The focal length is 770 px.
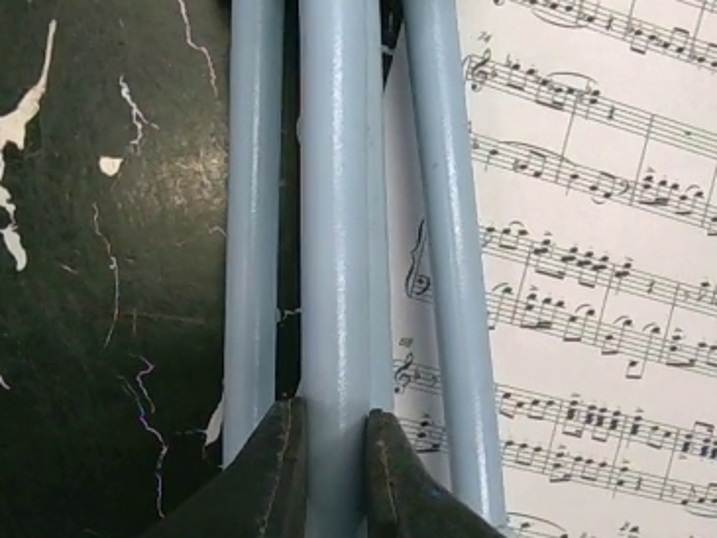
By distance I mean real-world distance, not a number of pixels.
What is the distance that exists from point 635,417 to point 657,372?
0.01 meters

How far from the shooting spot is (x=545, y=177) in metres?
0.23

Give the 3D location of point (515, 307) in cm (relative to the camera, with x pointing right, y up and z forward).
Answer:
(4.5, -1.1, 22.3)

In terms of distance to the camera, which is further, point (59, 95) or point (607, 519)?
point (607, 519)

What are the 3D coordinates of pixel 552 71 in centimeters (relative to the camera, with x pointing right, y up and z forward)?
(5.5, 5.6, 22.5)

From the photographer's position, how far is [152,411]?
207 mm

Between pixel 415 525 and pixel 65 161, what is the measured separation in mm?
156

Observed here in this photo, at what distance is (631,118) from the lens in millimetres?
229

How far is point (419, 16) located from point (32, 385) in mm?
138

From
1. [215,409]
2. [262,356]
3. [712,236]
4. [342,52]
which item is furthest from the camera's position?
[712,236]

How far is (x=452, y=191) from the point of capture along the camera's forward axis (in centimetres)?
19.1

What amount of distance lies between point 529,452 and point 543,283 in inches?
1.96

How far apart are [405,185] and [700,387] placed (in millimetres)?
110

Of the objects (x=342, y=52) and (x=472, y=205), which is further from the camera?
(x=472, y=205)

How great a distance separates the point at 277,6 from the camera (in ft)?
0.65

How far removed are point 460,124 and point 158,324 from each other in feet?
0.31

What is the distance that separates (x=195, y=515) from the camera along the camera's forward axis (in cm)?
8.8

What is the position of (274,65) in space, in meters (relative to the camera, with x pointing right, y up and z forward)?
(-0.021, 0.050, 0.196)

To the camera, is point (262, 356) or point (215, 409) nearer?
point (262, 356)

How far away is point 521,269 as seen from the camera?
0.22m

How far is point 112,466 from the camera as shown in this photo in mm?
205

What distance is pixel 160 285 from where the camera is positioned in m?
0.21

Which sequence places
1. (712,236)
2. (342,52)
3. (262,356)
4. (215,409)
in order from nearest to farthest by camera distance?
(342,52) < (262,356) < (215,409) < (712,236)
